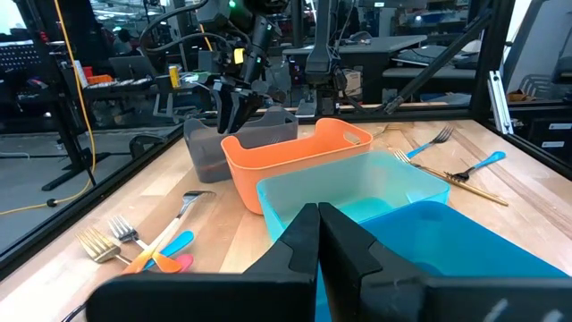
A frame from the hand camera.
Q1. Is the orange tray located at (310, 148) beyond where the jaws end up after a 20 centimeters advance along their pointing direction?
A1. yes

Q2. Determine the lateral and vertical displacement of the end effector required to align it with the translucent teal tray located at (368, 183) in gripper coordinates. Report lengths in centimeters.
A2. right 10 centimeters / down 11 centimeters

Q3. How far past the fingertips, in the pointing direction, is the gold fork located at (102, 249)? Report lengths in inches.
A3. 7 inches

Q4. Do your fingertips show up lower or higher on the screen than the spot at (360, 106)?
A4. lower

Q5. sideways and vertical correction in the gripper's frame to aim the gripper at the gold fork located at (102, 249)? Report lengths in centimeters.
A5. left 23 centimeters / down 16 centimeters

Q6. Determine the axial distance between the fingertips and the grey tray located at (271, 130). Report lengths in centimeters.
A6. 38 centimeters

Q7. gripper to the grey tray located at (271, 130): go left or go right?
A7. left

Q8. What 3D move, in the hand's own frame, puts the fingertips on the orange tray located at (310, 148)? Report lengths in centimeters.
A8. right 3 centimeters / down 9 centimeters / forward 39 centimeters

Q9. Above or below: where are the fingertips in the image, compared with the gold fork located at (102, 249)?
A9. above

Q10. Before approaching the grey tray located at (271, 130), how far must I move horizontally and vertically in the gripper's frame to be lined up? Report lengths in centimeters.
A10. left 4 centimeters / down 6 centimeters

